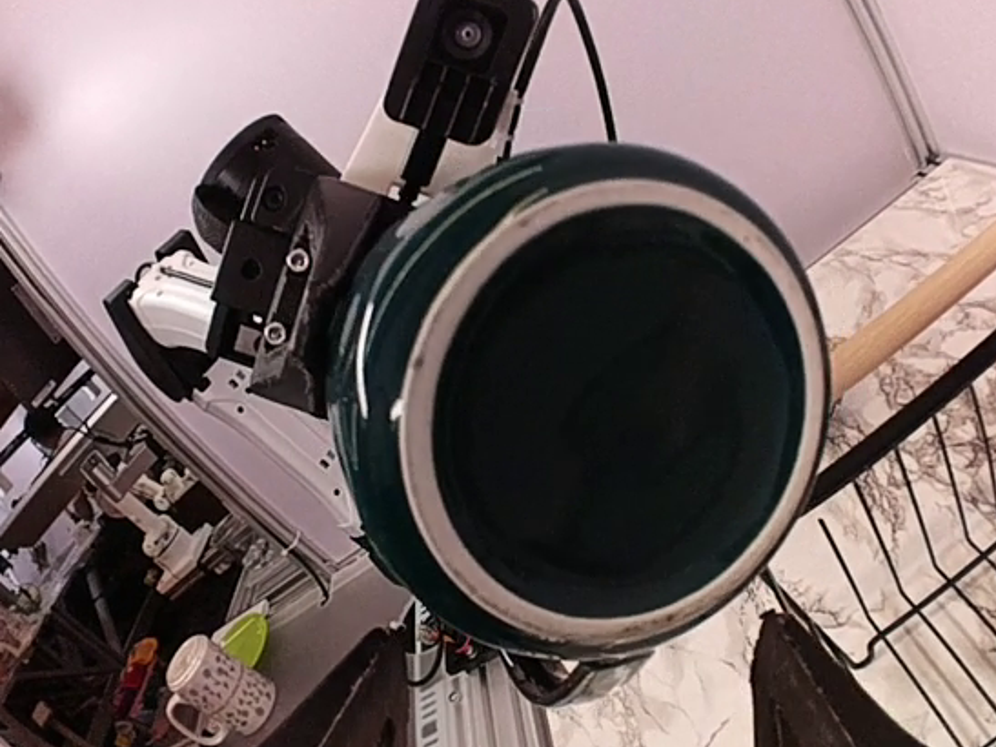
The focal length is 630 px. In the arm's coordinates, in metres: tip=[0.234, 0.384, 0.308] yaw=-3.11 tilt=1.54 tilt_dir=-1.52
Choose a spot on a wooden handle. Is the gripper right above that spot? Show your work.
Wooden handle: pixel (965, 274)
Where the gripper would land: (574, 658)
Offset right in the image ≈ 0.155 m
Offset up in the image ≈ 0.176 m
Image right, in the arm's axes = (cos(yaw), sin(yaw)) = (cos(-3.11), sin(-3.11)) = (-1.000, -0.032)
Image up, in the arm's axes = (-sin(yaw), cos(yaw)) = (0.032, -1.000)
Move = offset right × image right + offset up × image up = 0.155 × (-1.000, -0.032) + 0.176 × (0.032, -1.000) = (-0.149, -0.181) m
Goal = tip + move = (0.234, 0.384) + (-0.149, -0.181) = (0.085, 0.203) m
Distance to move = √((-0.149)² + (-0.181)²) = 0.234 m
Lined up (within 0.02 m)? 0.234 ≥ 0.02, so no
